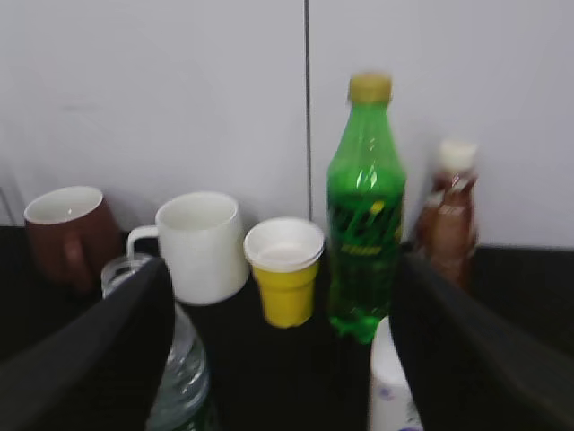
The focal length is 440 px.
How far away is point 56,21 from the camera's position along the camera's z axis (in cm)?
48.6

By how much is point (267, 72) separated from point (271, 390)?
314 mm

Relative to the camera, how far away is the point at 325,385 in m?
0.320

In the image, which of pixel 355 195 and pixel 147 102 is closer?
pixel 355 195

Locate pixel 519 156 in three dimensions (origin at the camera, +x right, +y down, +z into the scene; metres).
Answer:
(0.248, -0.046, 0.476)

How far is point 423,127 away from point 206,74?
0.799 feet

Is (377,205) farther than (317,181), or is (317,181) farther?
(317,181)

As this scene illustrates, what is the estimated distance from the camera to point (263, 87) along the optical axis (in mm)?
481

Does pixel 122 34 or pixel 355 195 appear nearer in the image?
pixel 355 195

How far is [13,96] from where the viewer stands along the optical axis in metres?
0.536

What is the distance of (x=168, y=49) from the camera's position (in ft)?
1.574

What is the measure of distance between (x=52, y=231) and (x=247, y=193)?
8.42 inches

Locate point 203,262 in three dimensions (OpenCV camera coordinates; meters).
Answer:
(-0.081, 0.059, 0.413)

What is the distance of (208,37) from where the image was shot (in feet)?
1.529

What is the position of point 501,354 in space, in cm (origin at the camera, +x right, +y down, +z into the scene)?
(3.5, 2.5, 7.2)

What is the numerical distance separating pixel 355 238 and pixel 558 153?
0.905ft

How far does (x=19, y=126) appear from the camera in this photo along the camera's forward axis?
0.553 meters

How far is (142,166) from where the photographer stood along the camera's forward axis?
552 millimetres

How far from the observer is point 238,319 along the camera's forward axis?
0.390 metres

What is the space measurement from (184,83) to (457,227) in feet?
1.067

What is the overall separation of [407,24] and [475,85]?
9.4 cm
